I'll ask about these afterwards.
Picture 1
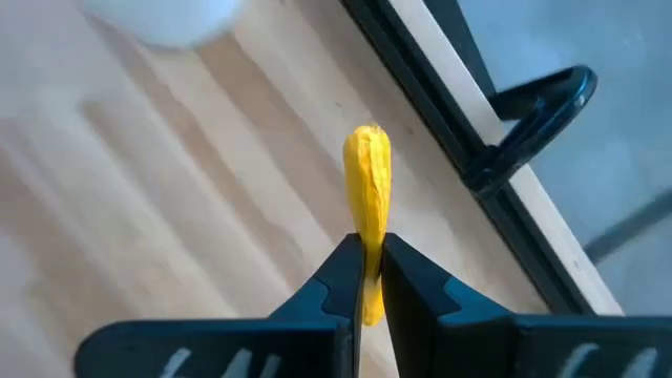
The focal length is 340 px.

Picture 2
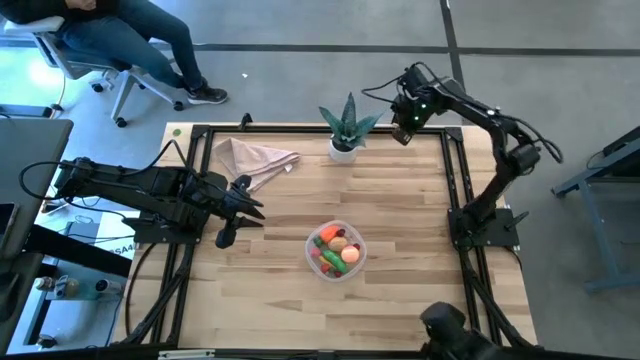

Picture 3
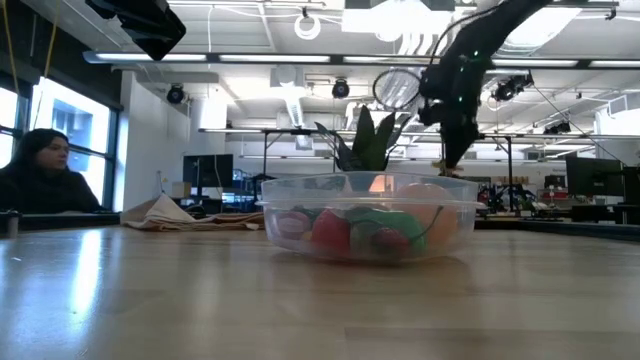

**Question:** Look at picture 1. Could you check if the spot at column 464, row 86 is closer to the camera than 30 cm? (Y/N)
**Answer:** Y

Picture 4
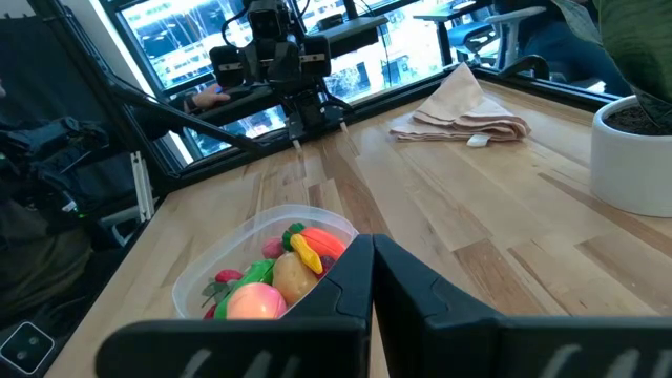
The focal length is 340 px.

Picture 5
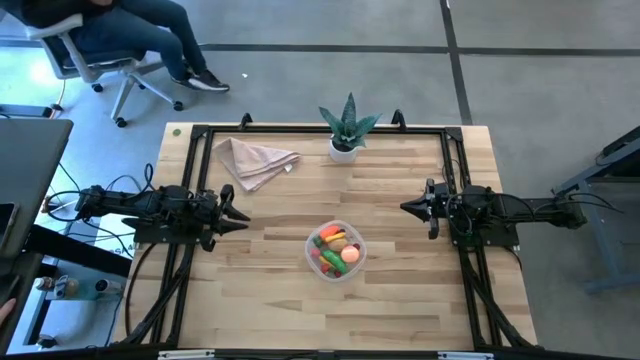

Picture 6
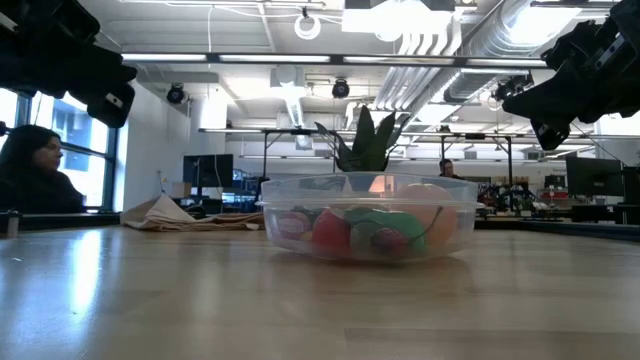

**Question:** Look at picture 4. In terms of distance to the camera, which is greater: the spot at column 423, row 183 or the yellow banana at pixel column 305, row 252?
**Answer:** The farther one is the spot at column 423, row 183.

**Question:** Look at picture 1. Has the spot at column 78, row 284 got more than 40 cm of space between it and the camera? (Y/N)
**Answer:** N

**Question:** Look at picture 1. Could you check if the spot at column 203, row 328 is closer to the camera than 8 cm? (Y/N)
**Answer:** Y

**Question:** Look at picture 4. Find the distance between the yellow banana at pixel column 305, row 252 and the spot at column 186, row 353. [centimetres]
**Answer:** Estimated: 29.5 cm.

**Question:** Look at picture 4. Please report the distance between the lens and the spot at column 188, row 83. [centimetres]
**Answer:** I'd say 341.9 cm.

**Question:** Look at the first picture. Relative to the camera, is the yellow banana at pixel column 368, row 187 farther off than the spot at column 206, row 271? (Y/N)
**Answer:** N

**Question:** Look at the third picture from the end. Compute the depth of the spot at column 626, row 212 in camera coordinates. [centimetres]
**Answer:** Maybe 29.9 cm.

